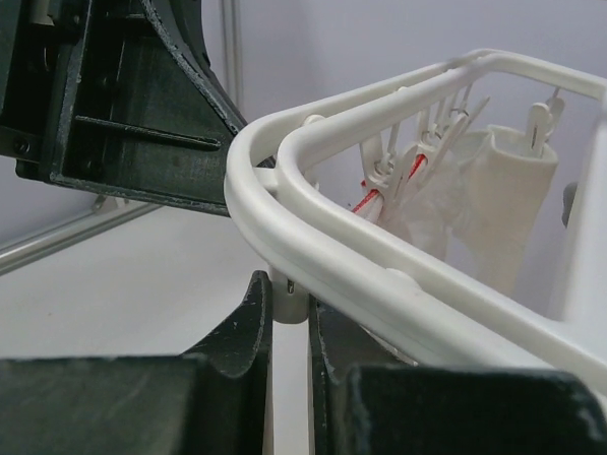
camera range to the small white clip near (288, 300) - 12.6 cm.
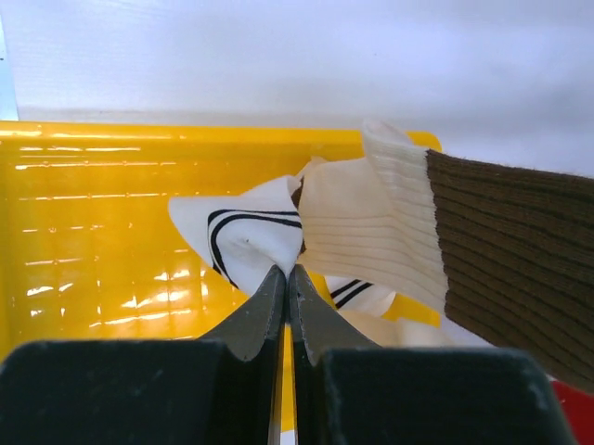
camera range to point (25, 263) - 27.3 cm.
